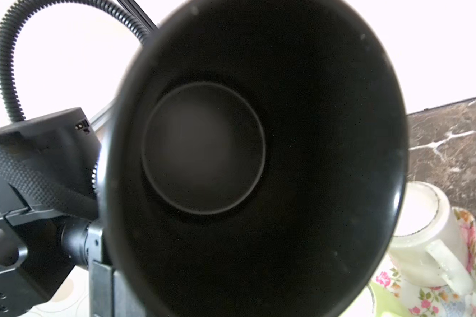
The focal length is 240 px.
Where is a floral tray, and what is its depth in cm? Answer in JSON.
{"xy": [449, 313], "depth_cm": 24.3}
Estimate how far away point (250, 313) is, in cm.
6.7
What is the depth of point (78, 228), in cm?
17.6
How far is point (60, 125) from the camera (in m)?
0.156
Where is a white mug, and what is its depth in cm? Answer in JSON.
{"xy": [428, 249], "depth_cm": 22.7}
